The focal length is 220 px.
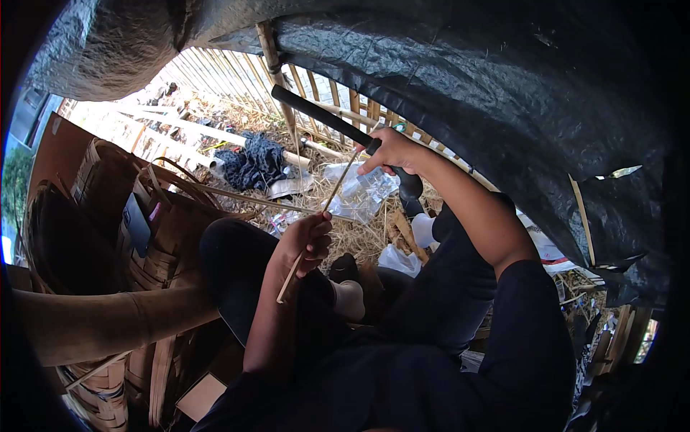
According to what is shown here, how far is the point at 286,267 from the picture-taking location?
32.7 centimetres

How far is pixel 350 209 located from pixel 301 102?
75.4 cm

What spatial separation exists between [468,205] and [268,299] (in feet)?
1.181

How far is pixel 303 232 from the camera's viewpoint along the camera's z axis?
347mm

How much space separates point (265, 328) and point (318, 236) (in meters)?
0.186

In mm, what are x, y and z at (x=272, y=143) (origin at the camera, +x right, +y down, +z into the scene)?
(-417, -383, 1258)

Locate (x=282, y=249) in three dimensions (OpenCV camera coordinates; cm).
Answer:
(-9.1, 6.6, 33.3)

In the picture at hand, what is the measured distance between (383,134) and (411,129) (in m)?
0.536

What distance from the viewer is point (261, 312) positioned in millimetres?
324

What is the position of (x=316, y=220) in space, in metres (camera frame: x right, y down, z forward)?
(-0.041, 0.023, 0.379)

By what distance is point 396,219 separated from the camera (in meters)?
0.950

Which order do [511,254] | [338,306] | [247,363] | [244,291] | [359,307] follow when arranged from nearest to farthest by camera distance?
[511,254], [247,363], [244,291], [338,306], [359,307]

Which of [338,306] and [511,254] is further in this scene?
[338,306]

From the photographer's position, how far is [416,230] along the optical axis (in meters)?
0.809

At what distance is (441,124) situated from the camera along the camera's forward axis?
628 mm

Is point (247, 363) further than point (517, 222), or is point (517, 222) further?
point (247, 363)

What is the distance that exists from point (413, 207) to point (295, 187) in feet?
2.421

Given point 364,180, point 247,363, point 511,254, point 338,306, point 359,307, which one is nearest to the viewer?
point 511,254

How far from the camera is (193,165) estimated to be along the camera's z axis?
1379 mm

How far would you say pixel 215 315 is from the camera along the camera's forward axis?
362mm

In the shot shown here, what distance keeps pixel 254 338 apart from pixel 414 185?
404mm

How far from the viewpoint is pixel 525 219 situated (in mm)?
808
